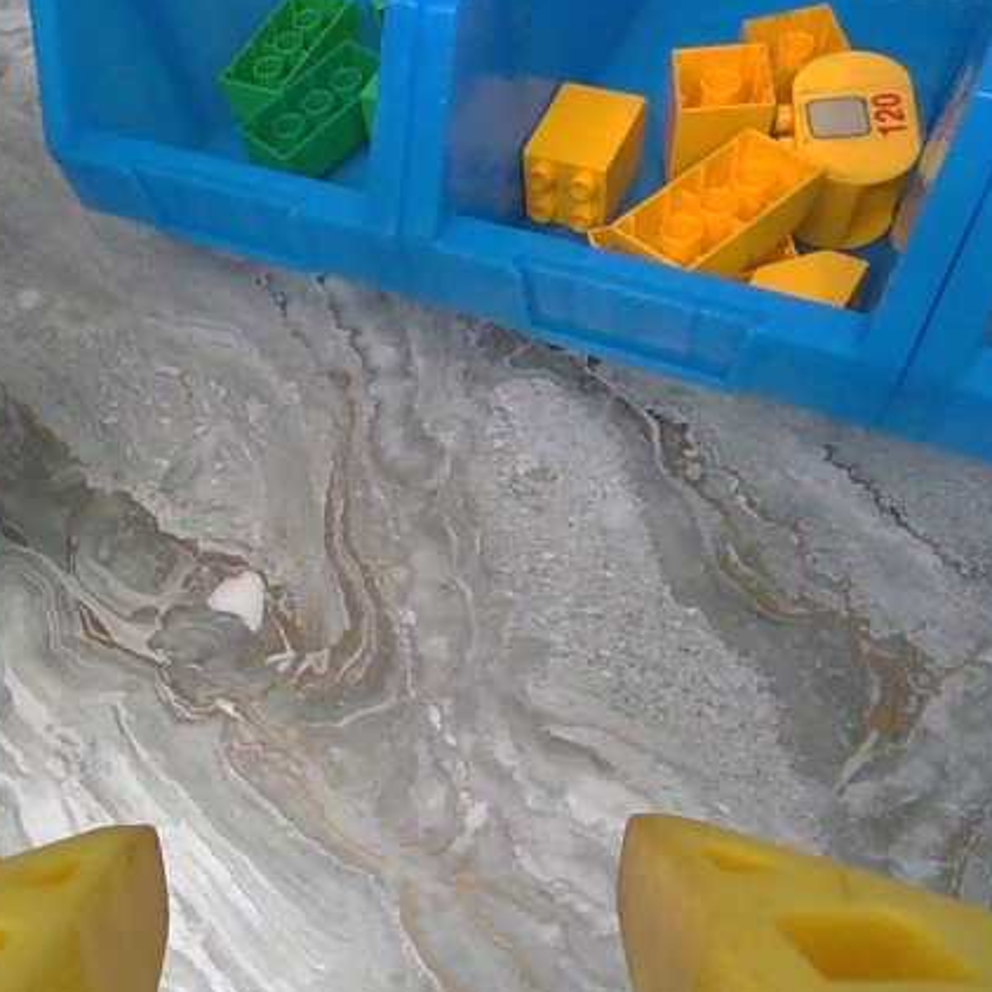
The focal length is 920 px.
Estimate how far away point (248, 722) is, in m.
0.288
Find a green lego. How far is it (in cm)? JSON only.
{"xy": [311, 128], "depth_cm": 37.6}
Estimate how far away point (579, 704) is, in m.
0.272
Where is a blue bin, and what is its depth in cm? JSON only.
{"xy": [414, 217], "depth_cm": 28.6}
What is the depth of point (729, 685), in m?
0.267
